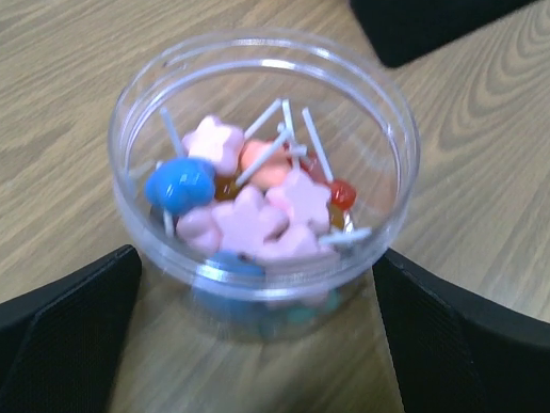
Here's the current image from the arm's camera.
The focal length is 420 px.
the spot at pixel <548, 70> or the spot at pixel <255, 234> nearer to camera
spot at pixel <255, 234>
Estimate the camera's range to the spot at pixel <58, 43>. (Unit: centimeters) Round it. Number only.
21
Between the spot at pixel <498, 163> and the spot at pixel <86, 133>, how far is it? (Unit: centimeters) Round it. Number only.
19
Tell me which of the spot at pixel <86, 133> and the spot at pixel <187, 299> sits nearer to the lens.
spot at pixel <187, 299>
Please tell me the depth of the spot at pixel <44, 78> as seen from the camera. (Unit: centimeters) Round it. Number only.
20
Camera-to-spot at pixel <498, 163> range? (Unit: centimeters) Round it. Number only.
19
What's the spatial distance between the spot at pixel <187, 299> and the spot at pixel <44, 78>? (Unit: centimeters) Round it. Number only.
13
